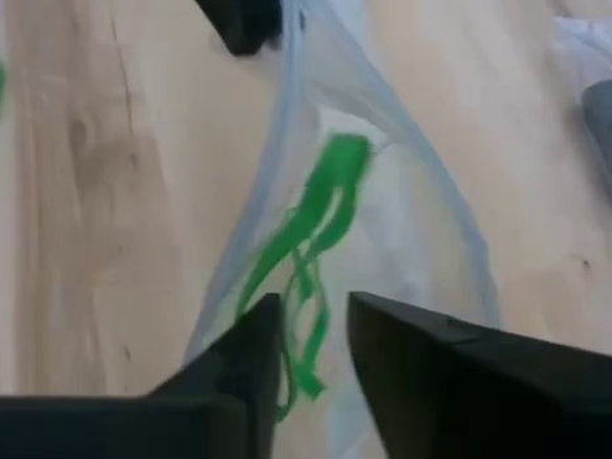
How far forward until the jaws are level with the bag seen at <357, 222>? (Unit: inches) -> 4.1 in.
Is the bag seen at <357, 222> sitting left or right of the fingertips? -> Right.
